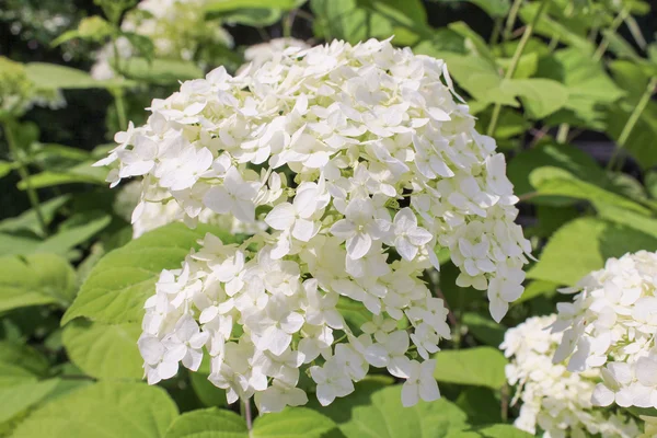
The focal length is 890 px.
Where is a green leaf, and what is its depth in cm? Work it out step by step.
Position in the image: (136, 274)
Edge pixels: (64, 322), (210, 226)
Size in pixels = √((210 - 64)² + (322 - 226)²) = 175 px
Physical size ≈ 6.7 cm
Distance from the camera = focal length × physical size / size in pixels = 890 × 6.7 / 175 = 34.1 cm
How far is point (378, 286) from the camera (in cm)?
29.5
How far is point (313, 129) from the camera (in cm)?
29.9
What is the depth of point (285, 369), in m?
0.291
